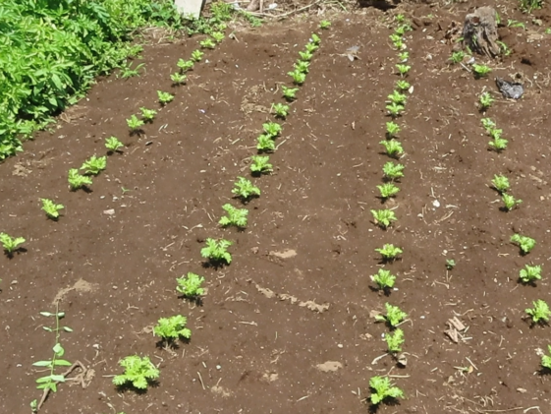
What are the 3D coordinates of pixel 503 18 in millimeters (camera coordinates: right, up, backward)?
(2915, 2413, -7179)

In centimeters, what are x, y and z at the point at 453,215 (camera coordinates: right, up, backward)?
(149, -7, -473)

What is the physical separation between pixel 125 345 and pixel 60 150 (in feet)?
7.91

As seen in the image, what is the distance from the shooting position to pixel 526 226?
460 cm

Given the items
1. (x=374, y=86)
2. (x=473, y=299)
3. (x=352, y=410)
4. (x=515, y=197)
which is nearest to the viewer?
(x=352, y=410)

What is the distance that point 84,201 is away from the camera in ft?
15.8

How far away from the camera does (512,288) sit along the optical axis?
163 inches

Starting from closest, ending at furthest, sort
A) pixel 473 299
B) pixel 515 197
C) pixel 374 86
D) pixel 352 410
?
pixel 352 410, pixel 473 299, pixel 515 197, pixel 374 86

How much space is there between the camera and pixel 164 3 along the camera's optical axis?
25.3 feet

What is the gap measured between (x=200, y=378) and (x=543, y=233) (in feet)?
9.67

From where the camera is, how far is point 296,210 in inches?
188

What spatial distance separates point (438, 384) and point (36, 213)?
10.9ft

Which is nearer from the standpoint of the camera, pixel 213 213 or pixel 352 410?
pixel 352 410

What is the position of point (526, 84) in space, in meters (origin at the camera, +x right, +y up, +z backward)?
(2.78, 1.36, -6.20)

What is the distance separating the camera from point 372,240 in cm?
451

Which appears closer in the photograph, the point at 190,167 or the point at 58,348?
the point at 58,348

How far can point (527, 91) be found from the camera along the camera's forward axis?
6103 mm

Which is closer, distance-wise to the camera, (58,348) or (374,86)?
(58,348)

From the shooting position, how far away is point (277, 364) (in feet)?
12.0

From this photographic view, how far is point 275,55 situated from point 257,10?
4.93 feet

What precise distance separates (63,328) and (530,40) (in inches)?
238

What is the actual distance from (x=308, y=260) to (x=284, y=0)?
16.7 ft

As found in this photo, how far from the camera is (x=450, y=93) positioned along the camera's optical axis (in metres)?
6.06
